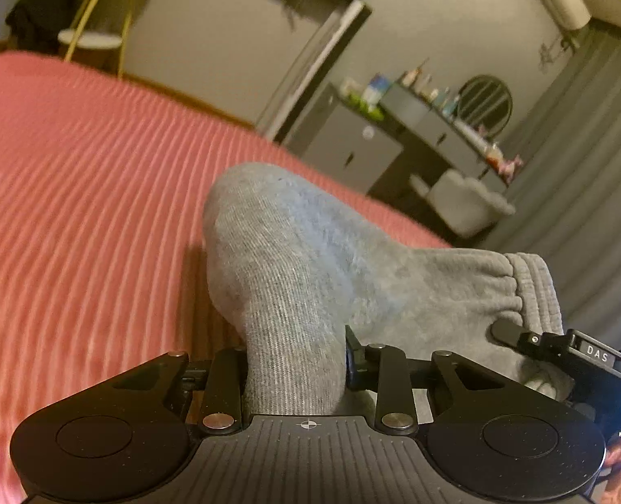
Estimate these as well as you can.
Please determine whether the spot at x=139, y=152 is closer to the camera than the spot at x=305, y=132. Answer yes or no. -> yes
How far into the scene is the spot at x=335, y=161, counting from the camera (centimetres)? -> 141.8
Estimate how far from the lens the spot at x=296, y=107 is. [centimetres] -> 140.4
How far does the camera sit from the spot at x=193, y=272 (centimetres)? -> 24.2
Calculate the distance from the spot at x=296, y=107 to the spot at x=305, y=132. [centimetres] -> 14.3
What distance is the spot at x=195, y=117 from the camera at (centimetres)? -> 42.2
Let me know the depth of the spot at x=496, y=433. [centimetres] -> 4.8
